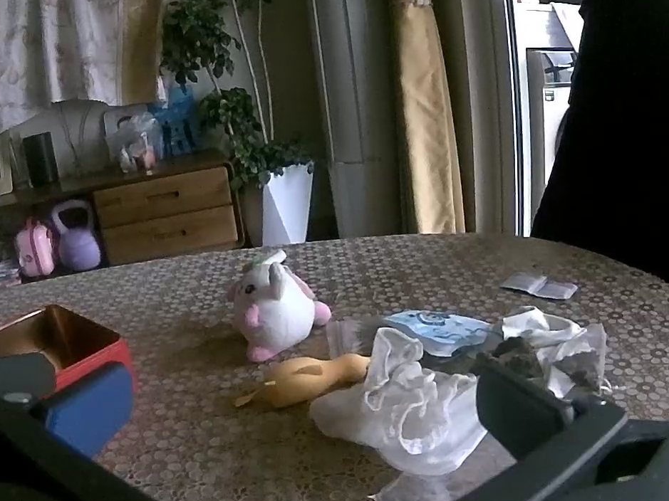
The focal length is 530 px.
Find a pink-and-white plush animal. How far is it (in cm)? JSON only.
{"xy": [278, 303], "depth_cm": 54.5}
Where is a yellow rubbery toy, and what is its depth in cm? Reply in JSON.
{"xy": [311, 376], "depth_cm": 47.8}
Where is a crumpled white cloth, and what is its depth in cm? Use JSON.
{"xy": [405, 413], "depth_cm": 35.2}
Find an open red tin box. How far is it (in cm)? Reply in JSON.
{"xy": [56, 339], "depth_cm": 62.2}
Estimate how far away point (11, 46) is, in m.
1.761
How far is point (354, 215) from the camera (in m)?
2.075
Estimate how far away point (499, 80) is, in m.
1.665
